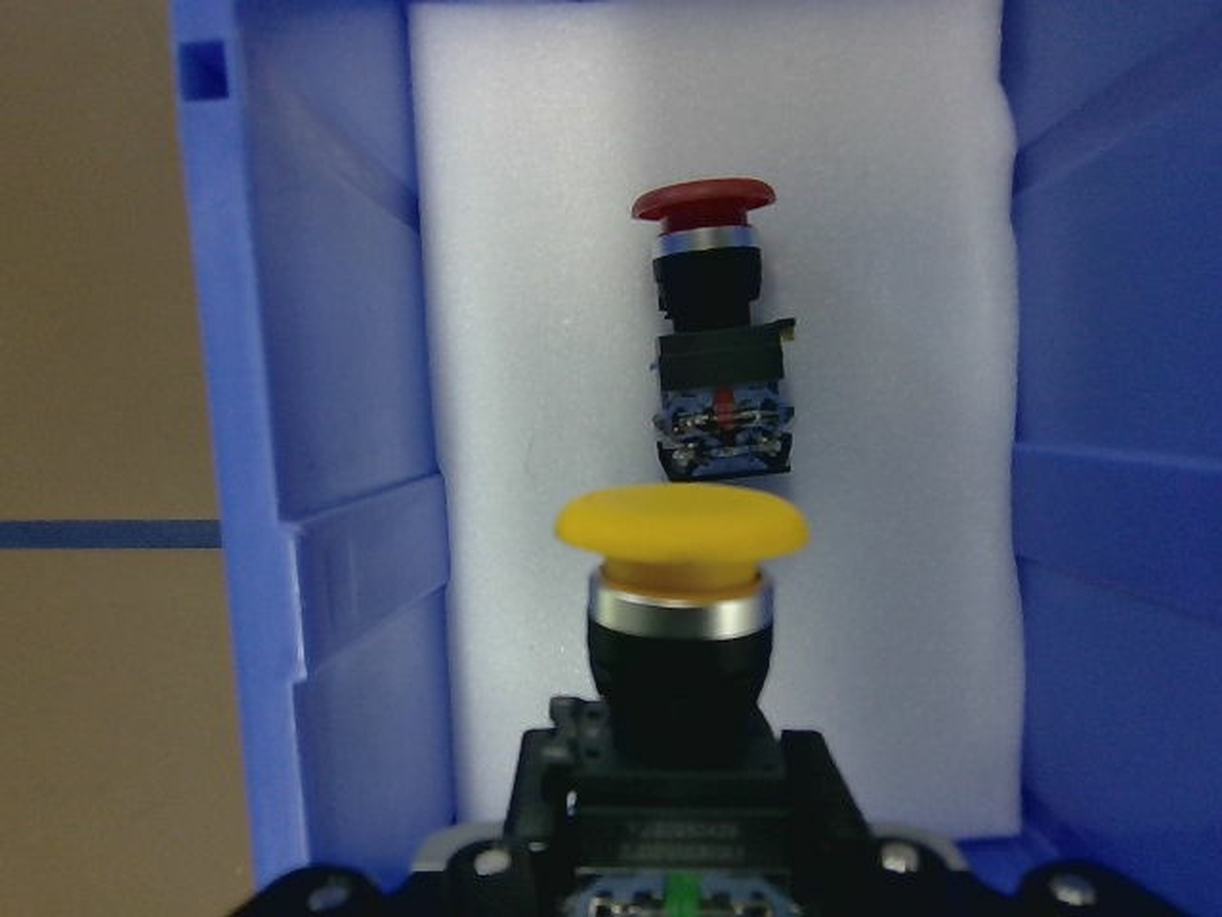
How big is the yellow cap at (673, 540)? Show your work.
True size ≈ 4.2 cm
Endpoints: (562, 540), (806, 540)
Size in the image = 806 - 562 = 244 px
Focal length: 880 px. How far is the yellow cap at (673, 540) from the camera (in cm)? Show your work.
Distance = focal length * true size / size in the image = 880 * 4.2 / 244 = 15.1 cm
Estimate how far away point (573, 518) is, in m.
0.150
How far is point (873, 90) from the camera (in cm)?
25.0
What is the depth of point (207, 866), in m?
0.296
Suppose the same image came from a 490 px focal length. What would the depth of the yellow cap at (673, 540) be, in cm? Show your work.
Distance = focal length * true size / size in the image = 490 * 4.2 / 244 = 8.4 cm
